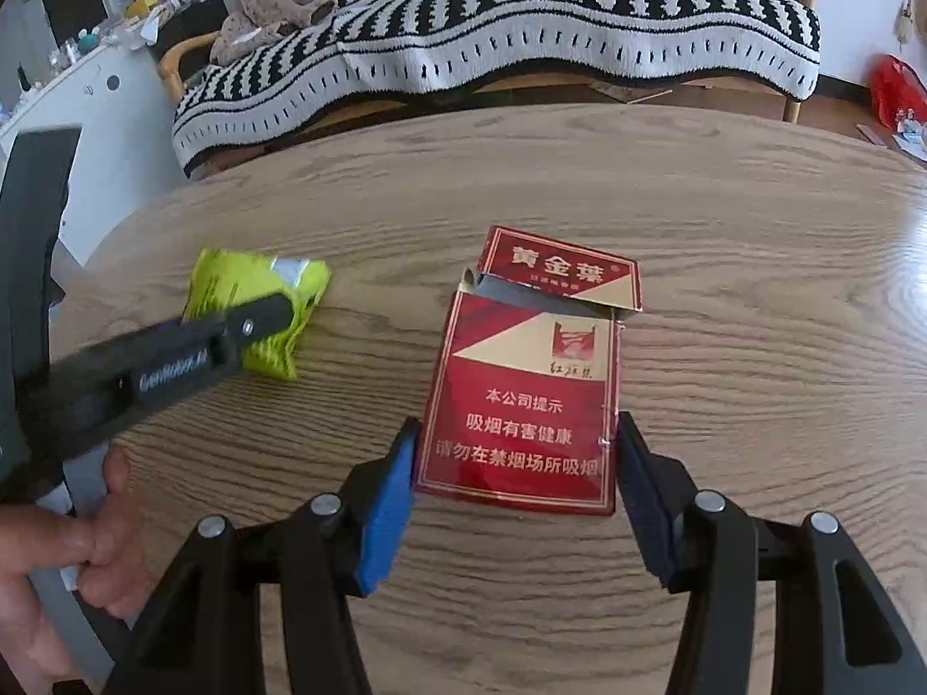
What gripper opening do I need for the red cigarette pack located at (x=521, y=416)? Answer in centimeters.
5.3
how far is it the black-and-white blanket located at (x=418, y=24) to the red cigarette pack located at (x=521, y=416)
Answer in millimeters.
821
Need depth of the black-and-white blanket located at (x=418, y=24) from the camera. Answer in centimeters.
61.8
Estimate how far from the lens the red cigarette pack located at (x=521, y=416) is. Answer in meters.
0.111
